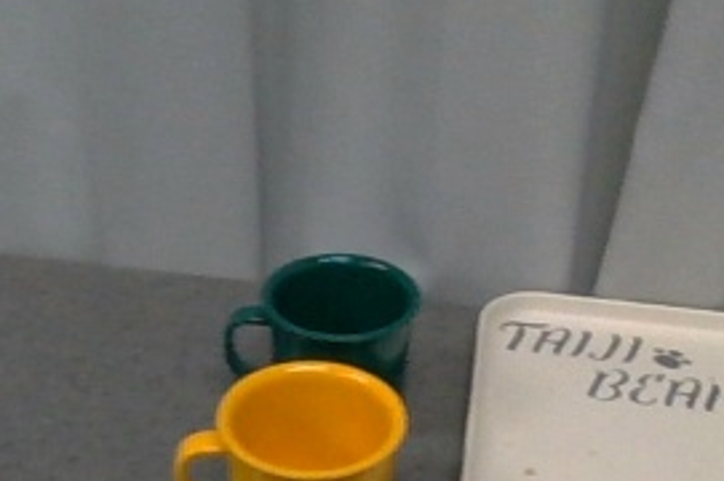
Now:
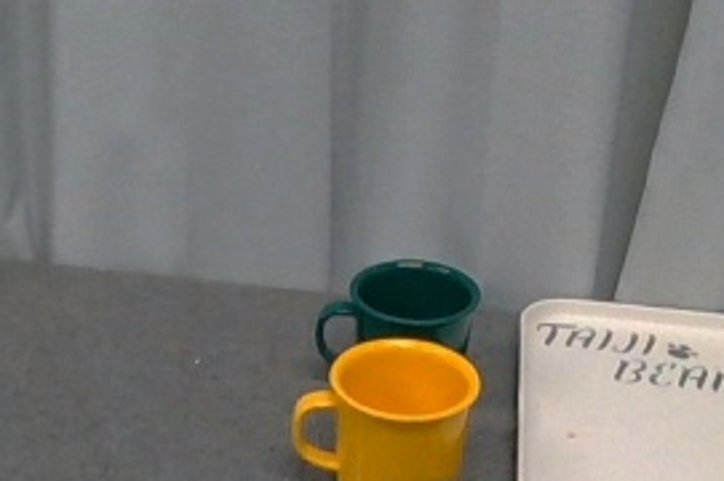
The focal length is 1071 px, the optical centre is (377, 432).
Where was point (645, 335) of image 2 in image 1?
[628, 338]
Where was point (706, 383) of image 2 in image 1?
[699, 401]
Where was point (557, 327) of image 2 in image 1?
[524, 327]
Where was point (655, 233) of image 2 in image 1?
[642, 218]
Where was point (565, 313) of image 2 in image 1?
[534, 310]
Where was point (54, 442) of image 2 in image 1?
out of view
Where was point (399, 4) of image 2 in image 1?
out of view
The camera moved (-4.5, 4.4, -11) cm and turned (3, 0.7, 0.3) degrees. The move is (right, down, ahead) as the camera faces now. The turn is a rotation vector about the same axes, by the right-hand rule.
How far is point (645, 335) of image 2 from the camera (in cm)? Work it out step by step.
Match in image 1: (628, 338)
Lens distortion: small
With the camera's turn undone = (628, 338) rotated by (-3, -0.7, -0.3) degrees = (613, 393)
Parallax in y = 393 - 335 = 58 px
Pixels from centre = 393 - 432 = -39 px
Depth = (focal length · move down - pixels from centre · move ahead) / parallax = (1071 · 4.4 - (-39) · (-11)) / 58 = (4712.4 - 429) / 58 = 4283.4 / 58 = 73.9 cm
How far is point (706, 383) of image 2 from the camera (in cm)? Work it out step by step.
Match in image 1: (699, 401)
Lens distortion: small
With the camera's turn undone = (699, 401) rotated by (-3, -0.7, -0.3) degrees = (685, 455)
Parallax in y = 455 - 383 = 72 px
Pixels from centre = 455 - 432 = 23 px
Depth = (focal length · move down - pixels from centre · move ahead) / parallax = (1071 · 4.4 - 23 · (-11)) / 72 = (4712.4 - (-253)) / 72 = 4965.4 / 72 = 69.0 cm
